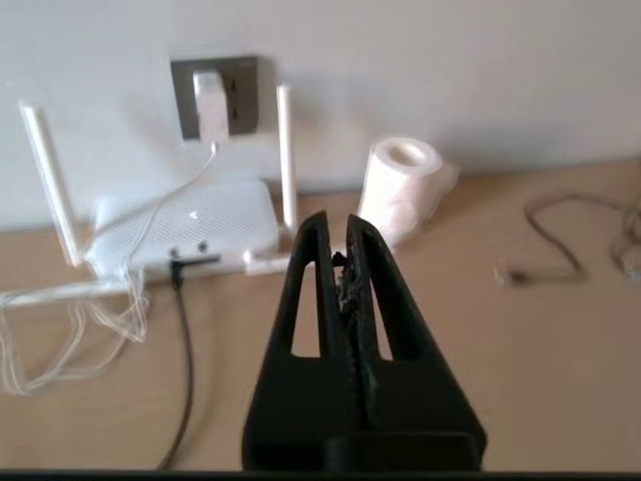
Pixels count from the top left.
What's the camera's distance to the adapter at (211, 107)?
approx. 436 millimetres
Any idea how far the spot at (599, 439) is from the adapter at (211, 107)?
approx. 467 millimetres
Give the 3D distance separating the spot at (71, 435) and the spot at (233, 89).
approx. 362 millimetres
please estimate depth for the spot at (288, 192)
approx. 496 millimetres
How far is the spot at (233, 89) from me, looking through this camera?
approx. 461 millimetres
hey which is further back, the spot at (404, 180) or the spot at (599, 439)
the spot at (404, 180)
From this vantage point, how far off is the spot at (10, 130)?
approx. 428 millimetres
